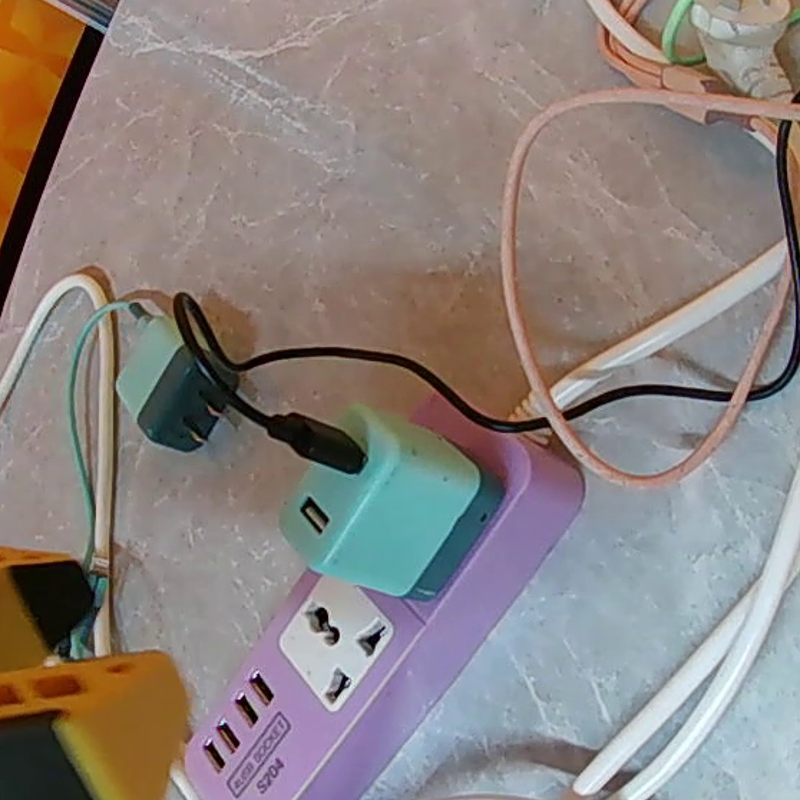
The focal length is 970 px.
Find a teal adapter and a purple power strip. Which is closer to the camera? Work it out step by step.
Teal adapter: at (392, 525), depth ~ 23.6 cm
Purple power strip: at (296, 769), depth ~ 28.3 cm
Comparison: 23.6 < 28.3
Answer: teal adapter
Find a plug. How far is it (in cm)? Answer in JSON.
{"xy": [175, 402], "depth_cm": 38.1}
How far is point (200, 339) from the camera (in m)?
0.40
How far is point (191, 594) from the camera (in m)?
0.38
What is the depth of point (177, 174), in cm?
47.2
